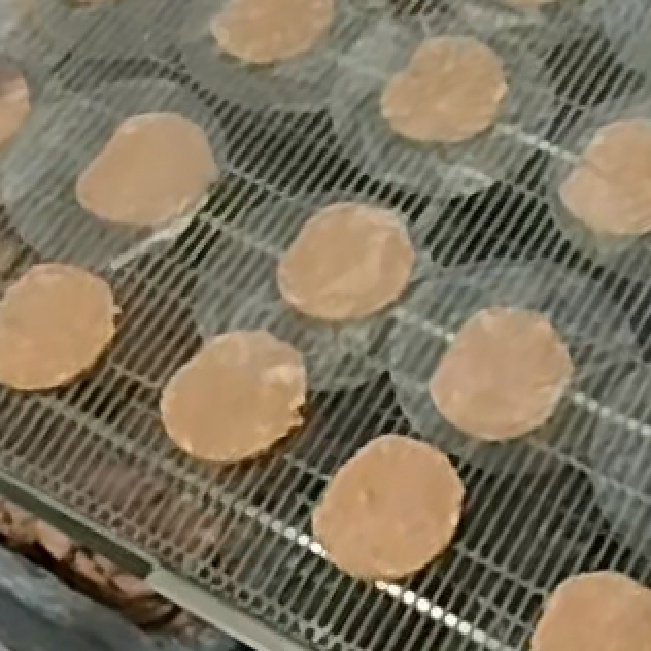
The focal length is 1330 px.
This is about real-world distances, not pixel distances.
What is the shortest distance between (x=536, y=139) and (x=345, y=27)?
134 millimetres

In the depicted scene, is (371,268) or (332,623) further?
(371,268)

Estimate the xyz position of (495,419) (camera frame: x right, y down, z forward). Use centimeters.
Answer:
(8.3, 4.6, 64.1)

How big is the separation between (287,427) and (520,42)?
26.8 centimetres

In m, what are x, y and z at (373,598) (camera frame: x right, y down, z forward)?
(0.022, 0.126, 0.609)

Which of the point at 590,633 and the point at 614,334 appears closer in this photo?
the point at 590,633

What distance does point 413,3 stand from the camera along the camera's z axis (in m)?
0.77

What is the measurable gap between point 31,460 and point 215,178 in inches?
7.08

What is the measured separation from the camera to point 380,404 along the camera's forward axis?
2.139 feet

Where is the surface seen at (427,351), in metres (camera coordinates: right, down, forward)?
(0.051, 0.013, 0.666)

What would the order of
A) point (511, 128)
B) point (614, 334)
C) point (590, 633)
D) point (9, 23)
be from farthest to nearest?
point (9, 23) → point (511, 128) → point (614, 334) → point (590, 633)

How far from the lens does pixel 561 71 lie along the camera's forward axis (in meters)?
0.74

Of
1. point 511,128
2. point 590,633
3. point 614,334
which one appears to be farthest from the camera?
point 511,128

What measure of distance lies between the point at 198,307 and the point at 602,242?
212 millimetres

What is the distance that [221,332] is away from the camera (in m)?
0.68

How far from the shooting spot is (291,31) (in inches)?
30.41

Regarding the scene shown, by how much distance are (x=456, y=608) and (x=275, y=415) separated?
131mm

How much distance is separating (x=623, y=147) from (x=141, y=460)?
0.30 meters

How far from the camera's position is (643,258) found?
2.228ft

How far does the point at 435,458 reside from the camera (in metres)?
0.63

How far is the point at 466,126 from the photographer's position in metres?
0.73

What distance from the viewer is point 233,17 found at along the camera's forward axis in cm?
78.0

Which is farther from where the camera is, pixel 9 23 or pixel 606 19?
pixel 9 23
